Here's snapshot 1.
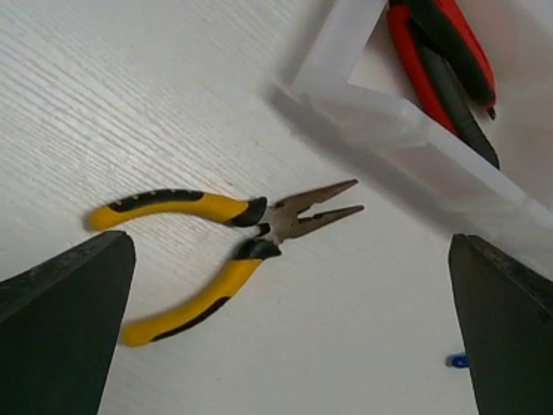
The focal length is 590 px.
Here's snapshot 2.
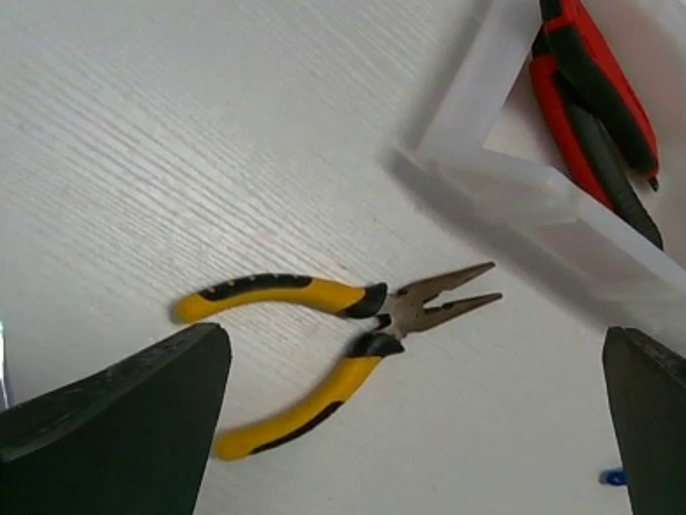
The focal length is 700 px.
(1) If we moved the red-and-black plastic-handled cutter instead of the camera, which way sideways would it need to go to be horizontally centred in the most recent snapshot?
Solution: left
